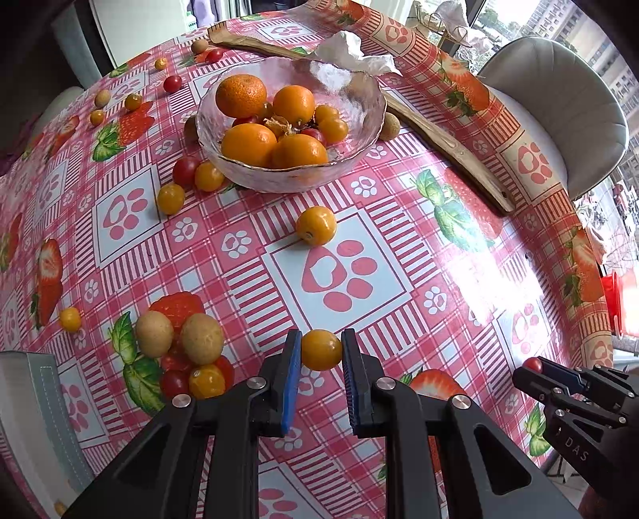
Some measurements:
the small yellow-orange fruit at (x=322, y=350) depth estimate (cm): 11
viewer distance to the long wooden board at (x=447, y=140) (cm): 19
camera-to-spot at (x=320, y=238) distance (cm): 14
depth separation the spot at (x=342, y=373) to the spot at (x=519, y=282) (cm): 3
